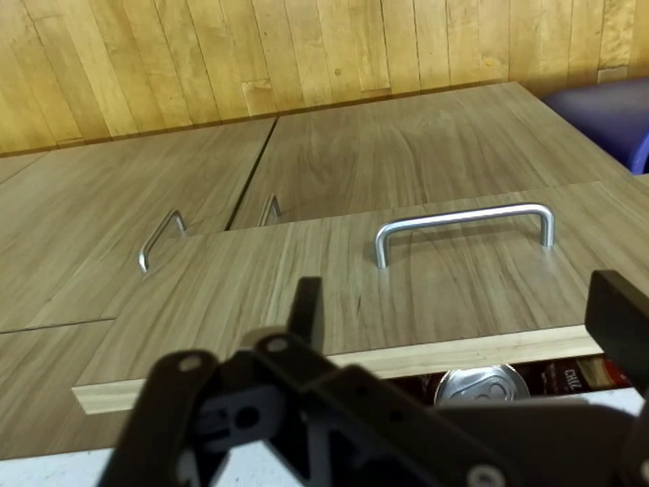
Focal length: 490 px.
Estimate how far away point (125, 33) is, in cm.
91.8
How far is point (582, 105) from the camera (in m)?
0.778
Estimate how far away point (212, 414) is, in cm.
10.0
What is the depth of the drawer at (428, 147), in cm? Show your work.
Actual span ≈ 43.2 cm
Edge pixels: (256, 171), (575, 128)
Span in the image = √((575 - 256)² + (171 - 128)²) = 322 px
Distance = focal length · actual span / span in the image = 490 · 43.2 / 322 = 65.7 cm
